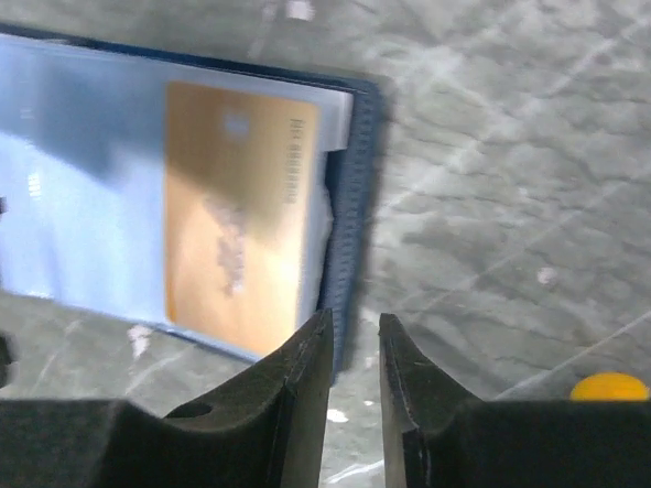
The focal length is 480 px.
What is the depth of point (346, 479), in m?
0.194
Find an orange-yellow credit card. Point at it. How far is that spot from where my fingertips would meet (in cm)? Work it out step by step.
Where the fingertips would meet: pixel (353, 322), depth ≈ 14.9 cm
Orange-yellow credit card: pixel (241, 134), depth ≈ 14.7 cm
Forward = object depth − fingertip depth = 14.7 − 14.9 = -0.2 cm
Right of the fingertips ≈ -3.4 cm
Down from the fingertips ≈ -5.8 cm
Straight-line distance = √(forward² + right² + down²) = √((-0.2)² + (-3.4)² + (-5.8)²) = 6.7 cm
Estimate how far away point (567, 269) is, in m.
0.147
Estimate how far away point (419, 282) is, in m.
0.161
